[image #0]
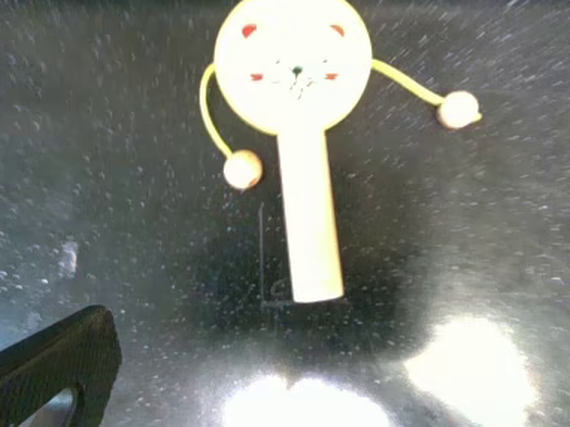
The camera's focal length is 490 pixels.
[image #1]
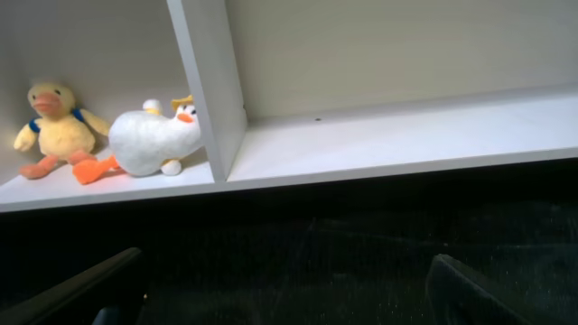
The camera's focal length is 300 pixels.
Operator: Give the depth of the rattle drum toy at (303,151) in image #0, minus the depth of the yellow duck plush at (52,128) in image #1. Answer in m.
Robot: -0.25 metres
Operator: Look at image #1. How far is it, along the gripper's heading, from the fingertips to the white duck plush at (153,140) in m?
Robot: About 0.23 metres
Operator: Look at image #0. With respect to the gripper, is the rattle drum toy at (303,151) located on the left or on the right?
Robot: Left
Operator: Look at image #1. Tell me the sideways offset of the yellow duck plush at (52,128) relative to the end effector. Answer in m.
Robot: Left by 0.32 metres
